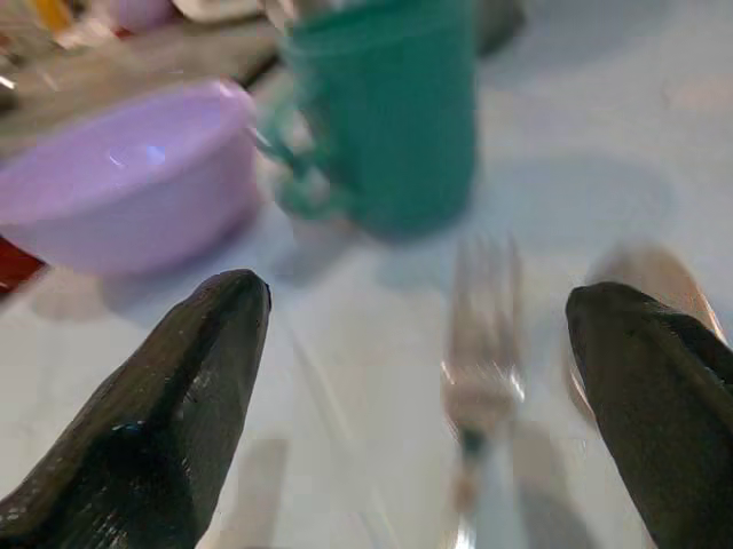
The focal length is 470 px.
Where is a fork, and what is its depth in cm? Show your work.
Position in the image: (482, 383)
Edge pixels: (442, 392), (523, 392)
Apparent size = 523 - 442 = 81 px
Physical size ≈ 2.7 cm
Depth = focal length · physical size / apparent size = 470 · 2.7 / 81 = 15.7 cm
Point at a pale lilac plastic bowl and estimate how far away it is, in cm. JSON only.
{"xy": [139, 185], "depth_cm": 19.1}
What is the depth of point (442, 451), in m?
0.144
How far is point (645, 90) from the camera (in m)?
0.293
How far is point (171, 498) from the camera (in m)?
0.063
